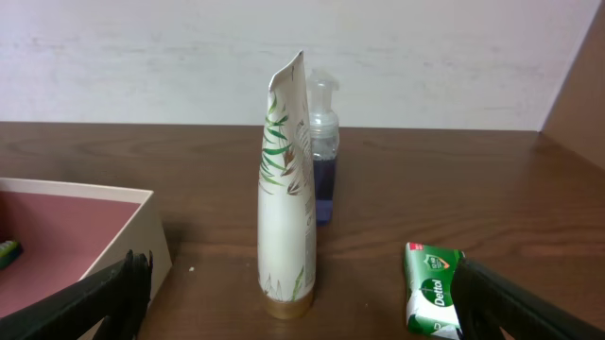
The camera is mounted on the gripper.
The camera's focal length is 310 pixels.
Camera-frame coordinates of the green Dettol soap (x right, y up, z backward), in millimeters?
(125, -88, -290)
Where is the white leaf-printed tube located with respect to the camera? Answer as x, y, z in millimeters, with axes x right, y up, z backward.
(-8, -15, -200)
